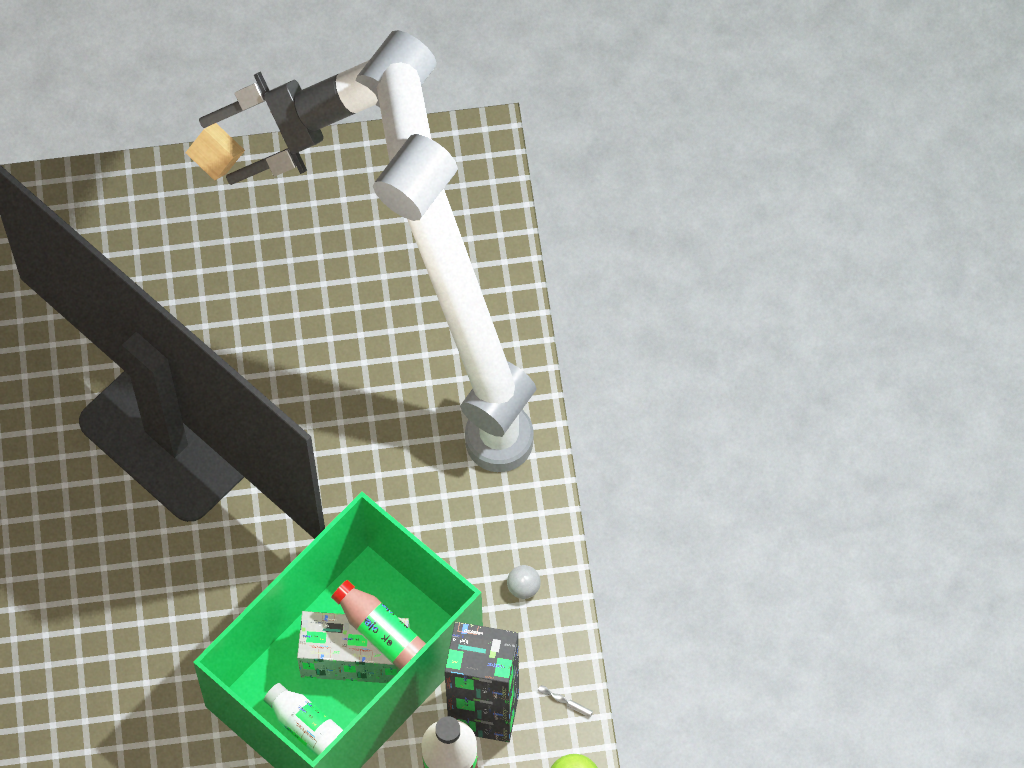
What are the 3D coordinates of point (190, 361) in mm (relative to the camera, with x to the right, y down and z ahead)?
(-388, -27, 4097)

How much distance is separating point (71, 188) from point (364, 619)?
2.603 feet

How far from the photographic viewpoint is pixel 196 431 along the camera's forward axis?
4.330m

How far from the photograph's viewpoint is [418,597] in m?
4.330

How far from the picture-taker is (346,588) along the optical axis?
4.195 m

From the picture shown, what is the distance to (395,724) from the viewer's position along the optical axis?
4.238m

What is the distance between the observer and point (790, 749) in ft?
17.130

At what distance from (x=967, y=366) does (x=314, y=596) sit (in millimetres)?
1555

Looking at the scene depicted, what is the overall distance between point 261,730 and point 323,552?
0.245 metres

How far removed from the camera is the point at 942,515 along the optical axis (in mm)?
5377

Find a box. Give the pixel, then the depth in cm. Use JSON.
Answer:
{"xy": [340, 651], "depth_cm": 422.2}

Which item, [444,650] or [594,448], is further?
[594,448]

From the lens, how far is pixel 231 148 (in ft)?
13.658

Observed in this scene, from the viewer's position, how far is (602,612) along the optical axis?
17.435ft

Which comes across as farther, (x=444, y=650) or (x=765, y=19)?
(x=765, y=19)

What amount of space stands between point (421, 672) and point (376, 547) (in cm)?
22.5

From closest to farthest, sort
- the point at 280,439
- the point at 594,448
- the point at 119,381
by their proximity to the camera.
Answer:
the point at 280,439
the point at 119,381
the point at 594,448

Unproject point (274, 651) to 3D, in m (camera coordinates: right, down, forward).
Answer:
(-0.301, 0.339, 4.301)
